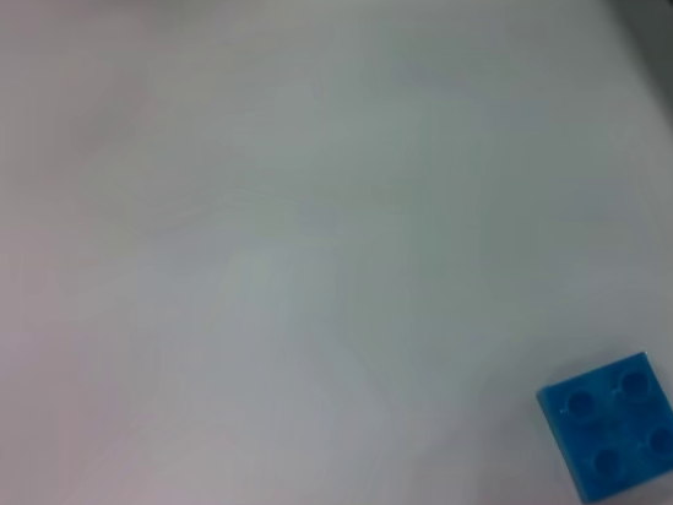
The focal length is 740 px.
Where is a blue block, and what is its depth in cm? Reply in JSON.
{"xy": [617, 430], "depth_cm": 20.3}
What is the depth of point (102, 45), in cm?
25.4
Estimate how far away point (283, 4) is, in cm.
26.0
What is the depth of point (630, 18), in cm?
22.8
